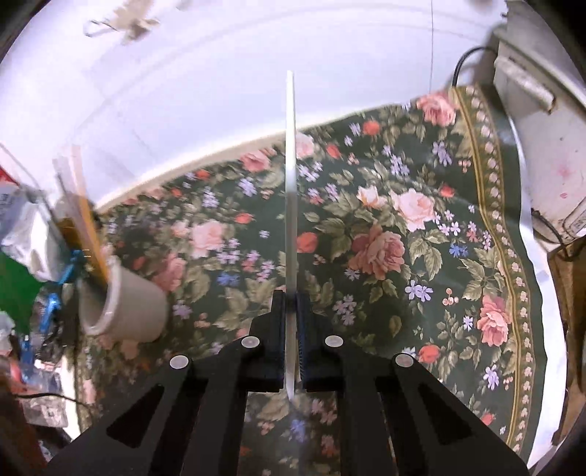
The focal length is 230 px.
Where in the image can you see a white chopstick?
(290, 176)

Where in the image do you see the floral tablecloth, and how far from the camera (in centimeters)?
(403, 220), 22.9 centimeters

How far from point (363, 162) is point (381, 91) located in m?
0.111

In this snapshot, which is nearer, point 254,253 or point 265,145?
point 254,253

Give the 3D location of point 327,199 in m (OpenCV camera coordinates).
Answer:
(0.050, -0.052, 0.266)

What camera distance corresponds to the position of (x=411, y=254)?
0.208m

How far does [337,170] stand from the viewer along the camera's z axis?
281mm

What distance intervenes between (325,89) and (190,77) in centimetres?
17.5

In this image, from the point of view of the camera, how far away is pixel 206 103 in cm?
24.8

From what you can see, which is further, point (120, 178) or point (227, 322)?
point (120, 178)

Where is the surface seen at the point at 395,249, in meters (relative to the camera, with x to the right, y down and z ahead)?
(0.113, 0.008, 0.216)

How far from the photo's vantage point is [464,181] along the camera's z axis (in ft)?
0.652

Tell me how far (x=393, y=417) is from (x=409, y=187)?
0.855ft

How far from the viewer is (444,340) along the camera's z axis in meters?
0.158

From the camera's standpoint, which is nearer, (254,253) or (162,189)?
(254,253)

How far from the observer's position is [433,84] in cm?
21.2

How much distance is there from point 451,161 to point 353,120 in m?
0.131

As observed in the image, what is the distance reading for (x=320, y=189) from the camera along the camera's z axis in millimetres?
276

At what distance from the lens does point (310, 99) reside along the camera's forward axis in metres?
0.257
